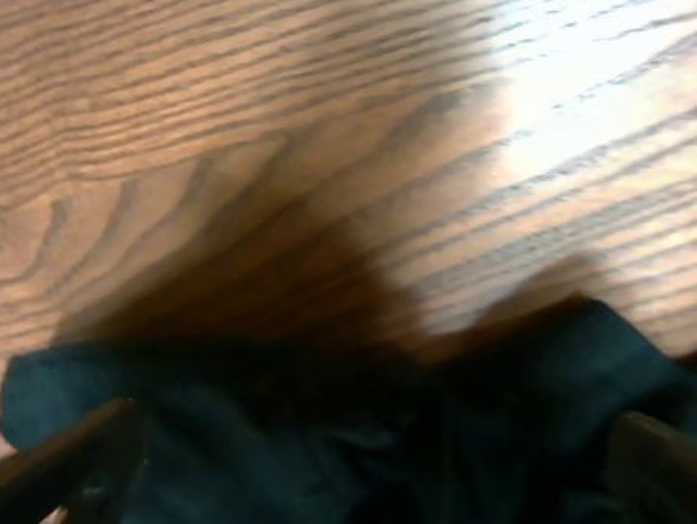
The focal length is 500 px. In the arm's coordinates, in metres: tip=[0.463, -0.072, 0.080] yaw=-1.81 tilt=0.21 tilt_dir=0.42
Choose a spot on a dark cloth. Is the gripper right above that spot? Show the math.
Dark cloth: at (307, 440)
Going straight down, the gripper lands at: (408, 281)
Gap right in the picture: about -0.032 m
Gap up in the picture: about -0.053 m
Picture right, in the arm's axes = (cos(yaw), sin(yaw)) = (cos(-1.81), sin(-1.81)) = (-0.237, -0.972)
Picture up, in the arm's axes = (-sin(yaw), cos(yaw)) = (0.972, -0.237)
Move = gap right * picture right + gap up * picture up = -0.032 * (-0.237, -0.972) + (-0.053) * (0.972, -0.237) = (-0.044, 0.044) m
Target = tip + move = (0.463, -0.072) + (-0.044, 0.044) = (0.419, -0.028) m
Distance to move = sqrt((-0.044)^2 + 0.044^2) = 0.062 m
Lined up (within 0.02 m)? 0.062 >= 0.02, so no
